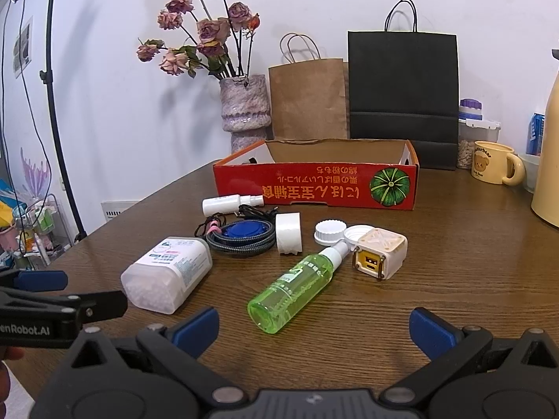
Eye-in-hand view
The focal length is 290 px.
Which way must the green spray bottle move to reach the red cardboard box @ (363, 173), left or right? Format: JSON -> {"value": "right"}
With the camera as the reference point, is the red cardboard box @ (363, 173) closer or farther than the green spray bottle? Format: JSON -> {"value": "farther"}
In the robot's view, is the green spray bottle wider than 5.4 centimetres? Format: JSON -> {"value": false}
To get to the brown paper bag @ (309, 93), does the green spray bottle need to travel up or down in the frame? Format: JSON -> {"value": "up"}
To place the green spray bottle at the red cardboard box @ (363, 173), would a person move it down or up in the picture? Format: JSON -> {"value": "up"}
